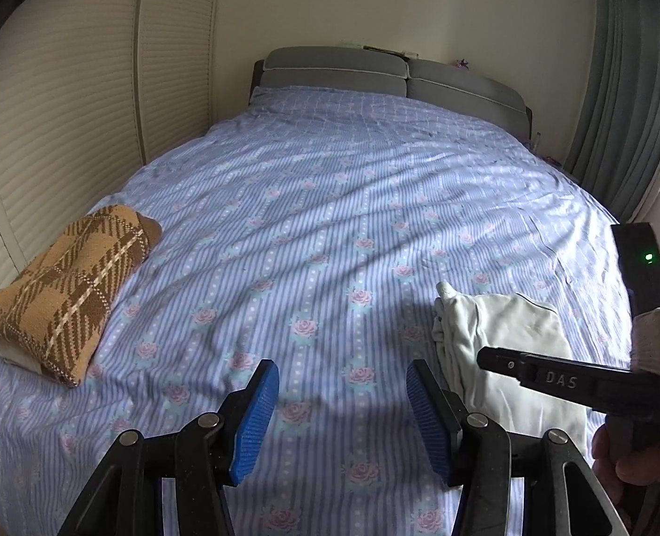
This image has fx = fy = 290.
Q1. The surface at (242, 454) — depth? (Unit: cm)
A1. 6.4 cm

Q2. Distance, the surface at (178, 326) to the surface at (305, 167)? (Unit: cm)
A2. 40.3 cm

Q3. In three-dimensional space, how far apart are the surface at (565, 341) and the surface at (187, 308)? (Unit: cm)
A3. 41.4 cm

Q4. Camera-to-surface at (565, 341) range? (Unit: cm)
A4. 23.6 cm

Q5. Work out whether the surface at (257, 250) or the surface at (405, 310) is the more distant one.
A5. the surface at (257, 250)

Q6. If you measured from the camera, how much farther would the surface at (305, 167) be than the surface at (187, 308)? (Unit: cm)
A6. 27.9 cm

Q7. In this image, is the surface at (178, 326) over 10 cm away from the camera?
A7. yes

